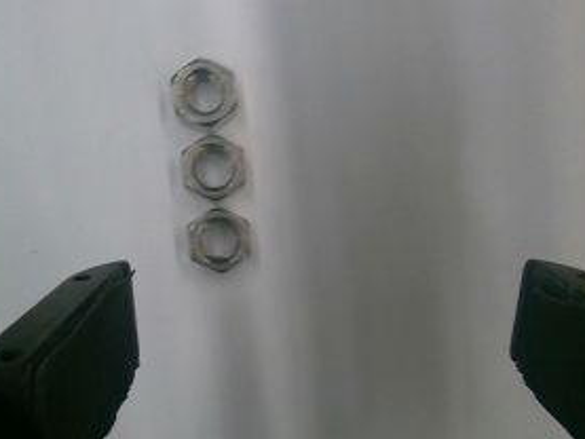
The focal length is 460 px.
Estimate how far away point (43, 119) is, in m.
0.16
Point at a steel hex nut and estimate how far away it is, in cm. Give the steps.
Pixel: (212, 144)
Endpoints: (213, 136), (213, 199)
Apparent size = 199 - 136 = 63 px
Actual size ≈ 2.2 cm
Depth = focal length × actual size / apparent size = 460 × 2.2 / 63 = 16.1 cm
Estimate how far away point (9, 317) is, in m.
0.16
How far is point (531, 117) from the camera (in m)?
0.18
